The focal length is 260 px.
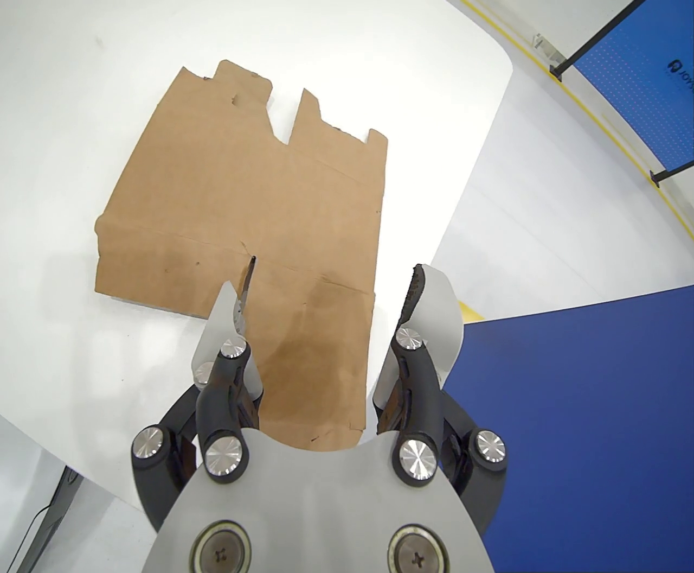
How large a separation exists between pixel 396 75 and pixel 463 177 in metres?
0.126

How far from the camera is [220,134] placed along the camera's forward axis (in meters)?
0.168

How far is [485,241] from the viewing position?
1216 mm

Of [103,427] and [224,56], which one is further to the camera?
[224,56]

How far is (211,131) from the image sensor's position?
16.6 centimetres

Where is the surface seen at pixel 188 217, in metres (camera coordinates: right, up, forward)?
(-0.079, 0.038, 0.148)

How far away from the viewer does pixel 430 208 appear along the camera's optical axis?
213 mm

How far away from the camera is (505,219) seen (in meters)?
1.301

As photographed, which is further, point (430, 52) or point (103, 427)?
point (430, 52)

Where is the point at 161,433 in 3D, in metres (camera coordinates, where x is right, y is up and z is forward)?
(-0.045, -0.040, 0.070)

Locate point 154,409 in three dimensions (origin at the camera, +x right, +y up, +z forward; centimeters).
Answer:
(-8.5, -6.1, 12.8)

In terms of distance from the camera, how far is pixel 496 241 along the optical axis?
48.68 inches

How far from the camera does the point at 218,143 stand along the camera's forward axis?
0.165 metres

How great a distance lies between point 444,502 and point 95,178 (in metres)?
0.215

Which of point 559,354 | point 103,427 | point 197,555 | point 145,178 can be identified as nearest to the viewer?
point 197,555

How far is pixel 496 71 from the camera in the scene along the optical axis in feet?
1.039

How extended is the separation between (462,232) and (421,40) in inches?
41.10

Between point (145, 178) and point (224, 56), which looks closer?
point (145, 178)

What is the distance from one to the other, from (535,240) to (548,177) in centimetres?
57.3

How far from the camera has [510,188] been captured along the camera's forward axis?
4.543ft

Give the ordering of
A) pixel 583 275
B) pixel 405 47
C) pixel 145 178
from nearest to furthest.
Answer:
1. pixel 145 178
2. pixel 405 47
3. pixel 583 275

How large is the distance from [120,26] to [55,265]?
0.632ft

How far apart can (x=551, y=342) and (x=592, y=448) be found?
0.214 m
